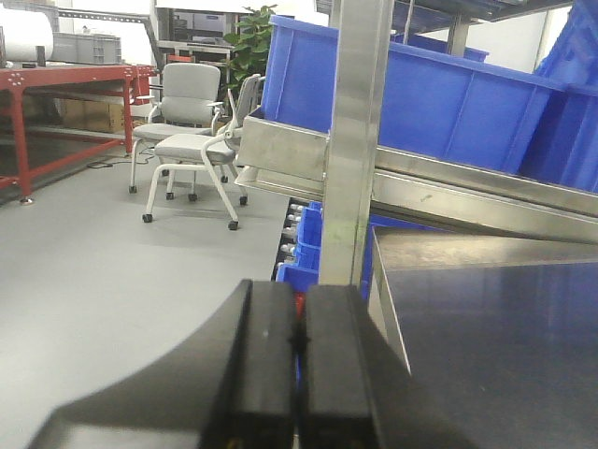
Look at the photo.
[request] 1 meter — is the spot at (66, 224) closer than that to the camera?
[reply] no
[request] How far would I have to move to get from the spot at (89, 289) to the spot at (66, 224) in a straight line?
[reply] roughly 0.72 meters
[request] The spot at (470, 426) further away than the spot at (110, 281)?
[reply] no
